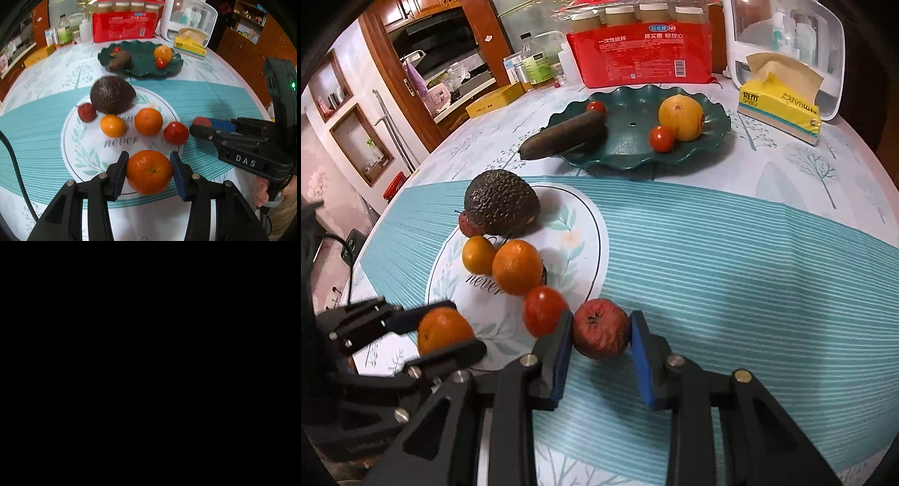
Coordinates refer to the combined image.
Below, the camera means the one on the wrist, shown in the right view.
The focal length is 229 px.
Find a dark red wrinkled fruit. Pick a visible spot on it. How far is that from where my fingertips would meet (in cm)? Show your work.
Where the fingertips would meet: pixel (603, 320), depth ≈ 12.9 cm
Dark red wrinkled fruit: pixel (601, 328), depth ≈ 10.4 cm
Forward = object depth − fingertip depth = 10.4 − 12.9 = -2.5 cm
Right of the fingertips ≈ -0.1 cm
Down from the fingertips ≈ -0.3 cm
Distance = √(forward² + right² + down²) = √((-2.5)² + (-0.1)² + (-0.3)²) = 2.5 cm
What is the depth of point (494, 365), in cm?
14.1
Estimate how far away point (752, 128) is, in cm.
22.8
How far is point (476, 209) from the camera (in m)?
0.171
